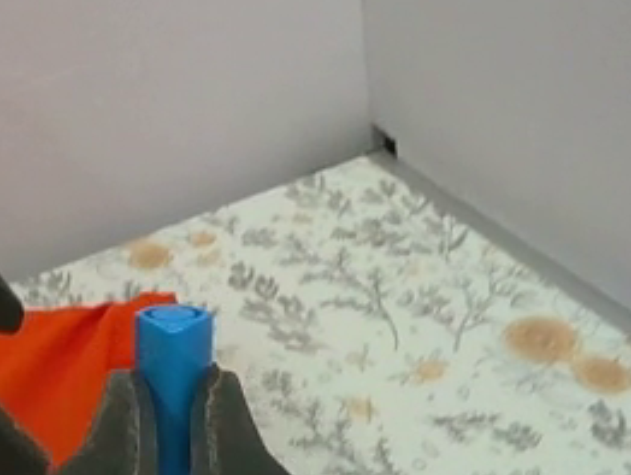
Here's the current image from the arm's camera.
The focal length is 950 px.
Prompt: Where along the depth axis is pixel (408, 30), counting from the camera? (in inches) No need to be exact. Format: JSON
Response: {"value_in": 27}

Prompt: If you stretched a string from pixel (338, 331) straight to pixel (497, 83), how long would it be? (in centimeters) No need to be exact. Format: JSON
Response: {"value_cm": 19}

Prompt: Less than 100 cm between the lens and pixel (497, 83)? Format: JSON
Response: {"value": true}

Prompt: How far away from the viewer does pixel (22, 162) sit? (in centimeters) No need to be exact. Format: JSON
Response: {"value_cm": 63}

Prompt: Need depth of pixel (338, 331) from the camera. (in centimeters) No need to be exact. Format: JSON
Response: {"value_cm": 56}

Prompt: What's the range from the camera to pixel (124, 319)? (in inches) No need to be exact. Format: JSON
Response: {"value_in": 19}

